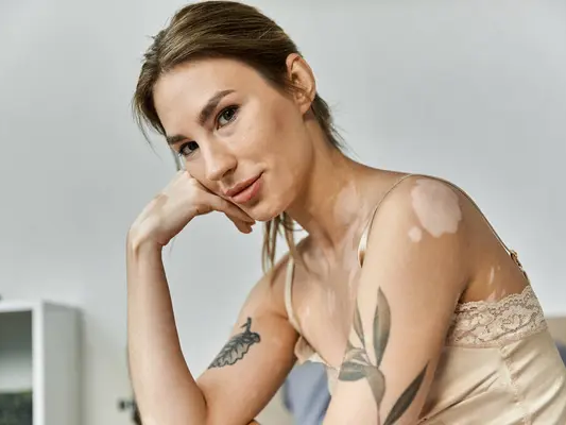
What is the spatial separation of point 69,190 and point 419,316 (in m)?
2.01

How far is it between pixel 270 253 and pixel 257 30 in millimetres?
421

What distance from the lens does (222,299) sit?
8.60 ft

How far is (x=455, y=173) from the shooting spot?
262 cm

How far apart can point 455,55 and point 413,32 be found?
16 centimetres

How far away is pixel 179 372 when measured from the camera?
1.22 metres

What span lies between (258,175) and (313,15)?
1.73 metres

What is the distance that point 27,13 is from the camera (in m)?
2.80

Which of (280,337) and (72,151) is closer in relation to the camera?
(280,337)

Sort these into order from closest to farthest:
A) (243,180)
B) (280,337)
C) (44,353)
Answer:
(243,180)
(280,337)
(44,353)

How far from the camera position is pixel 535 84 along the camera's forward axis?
265cm

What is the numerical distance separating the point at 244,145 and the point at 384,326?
33 centimetres

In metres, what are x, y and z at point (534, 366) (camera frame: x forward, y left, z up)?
(1.03, -0.32, -0.20)

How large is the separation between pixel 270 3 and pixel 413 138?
26.6 inches

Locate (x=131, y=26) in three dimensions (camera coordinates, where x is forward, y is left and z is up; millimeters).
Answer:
(2748, 524, 643)

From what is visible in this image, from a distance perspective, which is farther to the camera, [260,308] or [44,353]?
[44,353]

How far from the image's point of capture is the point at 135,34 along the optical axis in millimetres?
2742

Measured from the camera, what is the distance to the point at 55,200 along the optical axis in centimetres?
269

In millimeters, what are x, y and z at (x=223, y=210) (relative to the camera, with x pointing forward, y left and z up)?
(1221, 91, 2)

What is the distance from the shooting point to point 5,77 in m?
2.78

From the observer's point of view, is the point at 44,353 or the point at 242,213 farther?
the point at 44,353

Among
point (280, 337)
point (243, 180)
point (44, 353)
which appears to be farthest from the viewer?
point (44, 353)

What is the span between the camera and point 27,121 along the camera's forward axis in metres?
2.74
